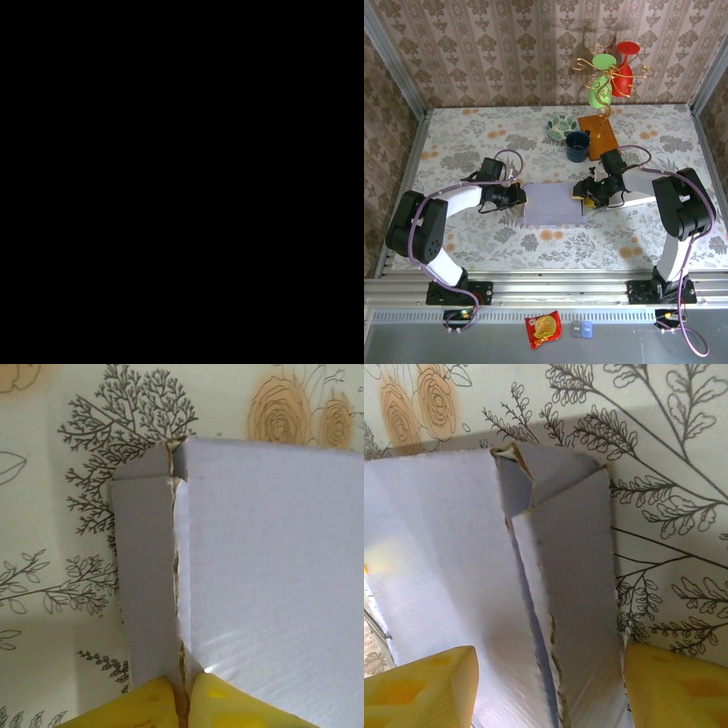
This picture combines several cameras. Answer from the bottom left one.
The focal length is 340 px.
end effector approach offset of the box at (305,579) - 34 mm.
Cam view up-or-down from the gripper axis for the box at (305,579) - Up.
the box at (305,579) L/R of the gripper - Right.
